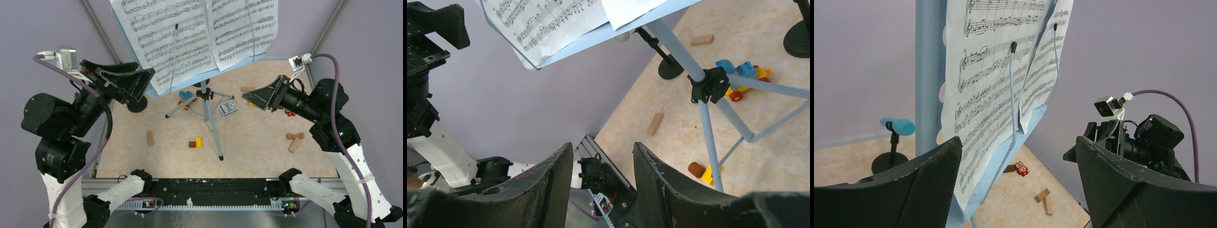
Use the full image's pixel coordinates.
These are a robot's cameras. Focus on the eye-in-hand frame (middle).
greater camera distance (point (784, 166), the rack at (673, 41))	Point (784, 166)
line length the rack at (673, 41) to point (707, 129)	15.8 cm
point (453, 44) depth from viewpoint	34.7 cm
